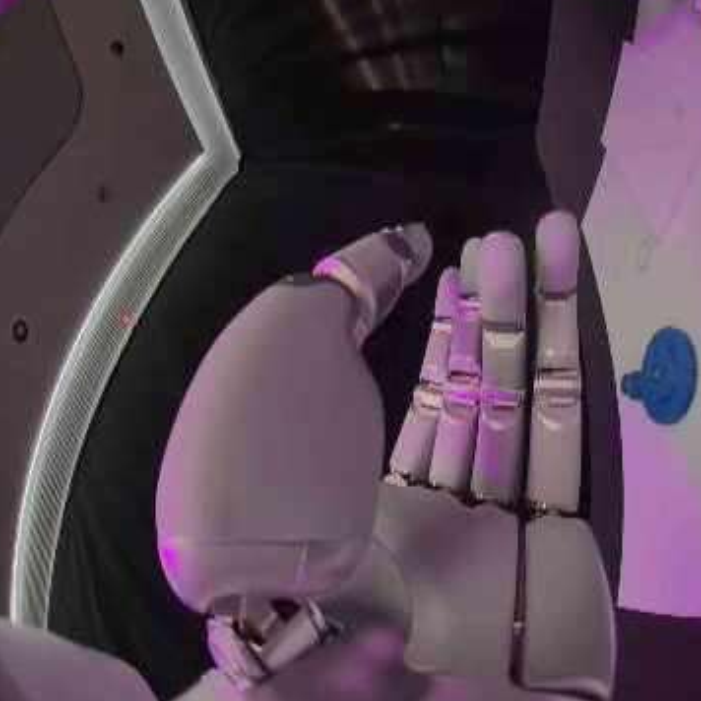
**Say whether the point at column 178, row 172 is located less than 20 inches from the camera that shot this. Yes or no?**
no

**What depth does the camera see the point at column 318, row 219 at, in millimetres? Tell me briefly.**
From the lens, the point at column 318, row 219 is about 892 millimetres away.

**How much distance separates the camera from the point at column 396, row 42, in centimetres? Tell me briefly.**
The distance between the lens and the point at column 396, row 42 is 63.5 centimetres.

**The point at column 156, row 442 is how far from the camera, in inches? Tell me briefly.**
From the viewpoint of this photo, the point at column 156, row 442 is 30.2 inches away.

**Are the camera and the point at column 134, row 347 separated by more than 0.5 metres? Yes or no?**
yes

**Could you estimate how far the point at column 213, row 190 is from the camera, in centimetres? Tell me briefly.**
The estimated depth of the point at column 213, row 190 from the camera is 118.0 centimetres.

